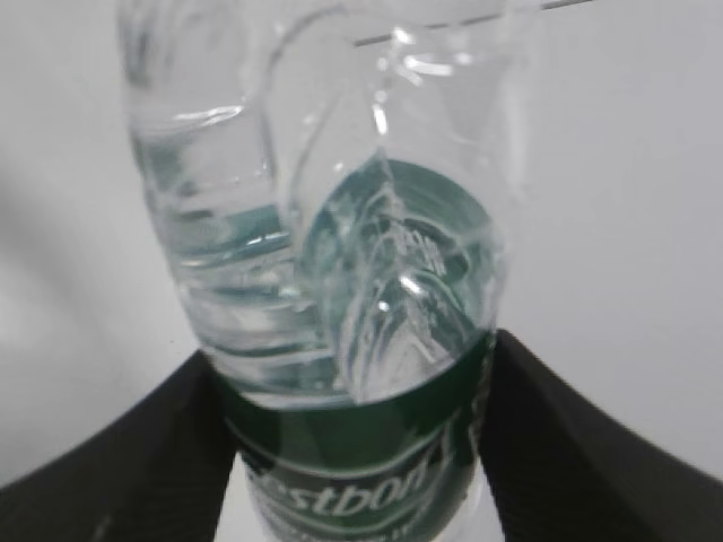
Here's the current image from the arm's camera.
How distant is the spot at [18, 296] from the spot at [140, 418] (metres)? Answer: 0.117 m.
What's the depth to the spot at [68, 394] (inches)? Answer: 7.4 in.
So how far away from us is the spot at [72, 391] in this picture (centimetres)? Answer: 19.0 cm.
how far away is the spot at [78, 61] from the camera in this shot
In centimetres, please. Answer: 22.1 cm.
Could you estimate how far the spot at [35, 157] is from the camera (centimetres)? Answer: 19.0 cm.
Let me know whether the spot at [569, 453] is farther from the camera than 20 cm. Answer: No.
